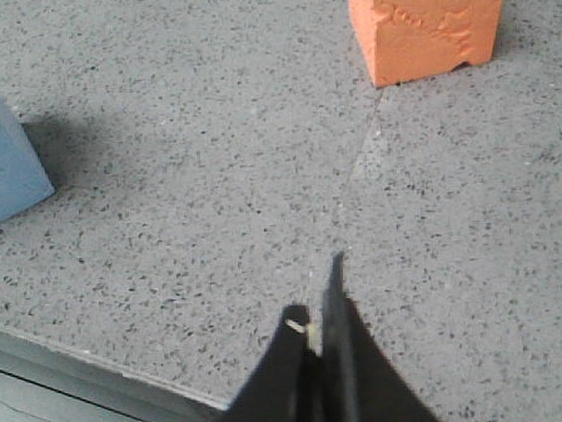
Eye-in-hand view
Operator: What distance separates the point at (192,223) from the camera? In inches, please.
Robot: 11.2 inches.
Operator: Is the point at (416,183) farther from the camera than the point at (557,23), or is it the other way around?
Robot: The point at (557,23).
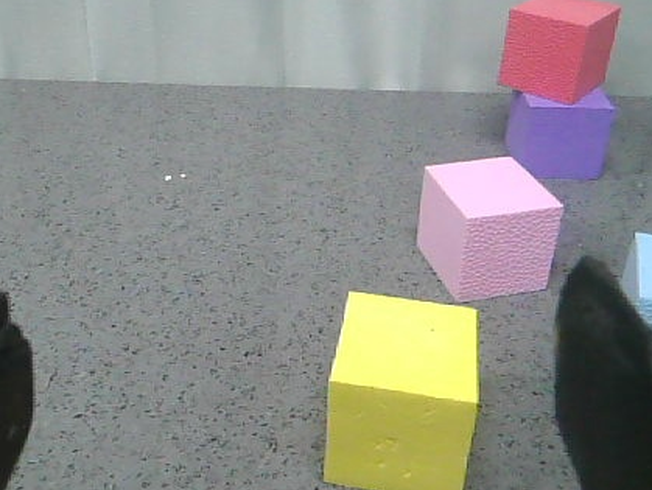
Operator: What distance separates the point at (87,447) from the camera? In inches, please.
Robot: 14.3 inches.
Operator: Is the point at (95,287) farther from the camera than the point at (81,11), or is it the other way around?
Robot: The point at (81,11).
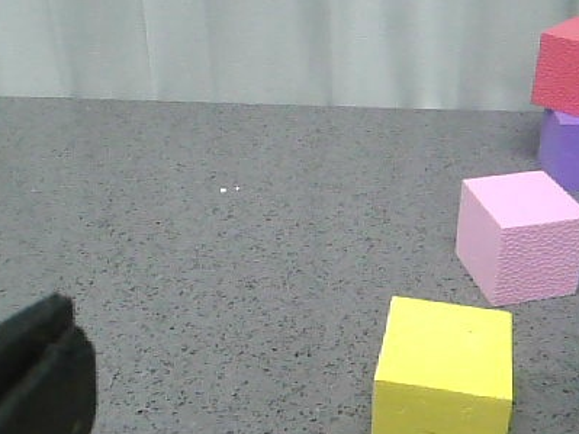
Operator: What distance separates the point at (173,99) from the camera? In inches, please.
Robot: 29.6 inches.
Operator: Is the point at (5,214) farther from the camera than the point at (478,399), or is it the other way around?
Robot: The point at (5,214).
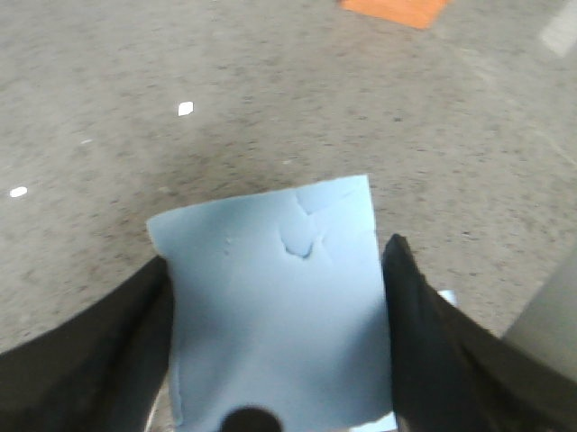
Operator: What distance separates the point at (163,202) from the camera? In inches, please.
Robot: 10.6 inches.
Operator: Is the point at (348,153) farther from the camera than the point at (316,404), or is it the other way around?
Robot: The point at (348,153).
